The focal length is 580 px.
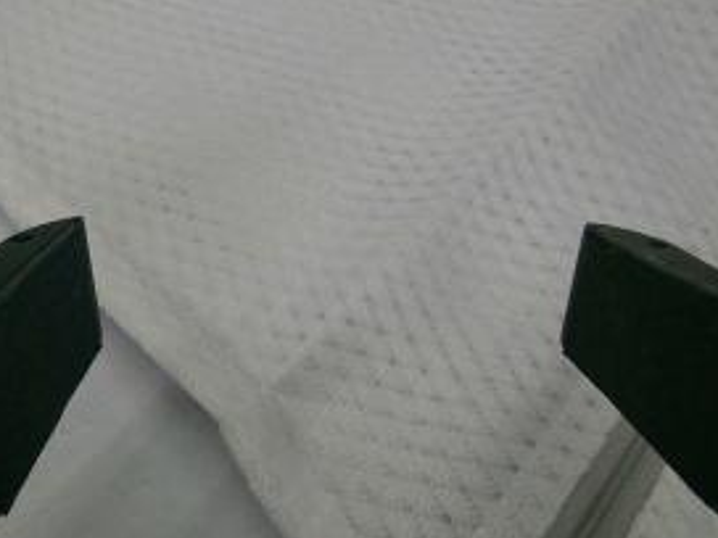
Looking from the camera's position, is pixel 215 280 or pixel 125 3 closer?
pixel 215 280

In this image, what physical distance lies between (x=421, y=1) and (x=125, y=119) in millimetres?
110

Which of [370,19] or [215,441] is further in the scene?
[370,19]

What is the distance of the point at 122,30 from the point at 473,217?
12.7 centimetres

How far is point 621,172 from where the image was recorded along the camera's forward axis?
0.173 meters

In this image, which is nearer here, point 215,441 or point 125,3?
point 215,441

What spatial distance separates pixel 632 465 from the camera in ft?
0.438

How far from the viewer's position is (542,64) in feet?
0.621

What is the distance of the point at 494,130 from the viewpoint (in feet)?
0.569

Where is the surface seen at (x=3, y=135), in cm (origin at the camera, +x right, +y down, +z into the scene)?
(-10.2, -3.8, 15.3)

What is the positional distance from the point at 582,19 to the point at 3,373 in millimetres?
202

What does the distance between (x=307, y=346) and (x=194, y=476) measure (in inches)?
1.49

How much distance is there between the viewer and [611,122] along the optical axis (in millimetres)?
180

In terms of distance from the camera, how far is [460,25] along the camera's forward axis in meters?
0.198

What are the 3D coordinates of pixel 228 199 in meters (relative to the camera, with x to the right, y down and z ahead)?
(-0.036, -0.019, 0.152)

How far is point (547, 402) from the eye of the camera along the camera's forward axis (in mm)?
137

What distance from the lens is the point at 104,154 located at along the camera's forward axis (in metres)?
0.154

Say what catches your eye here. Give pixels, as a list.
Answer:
- zipper (642, 462)
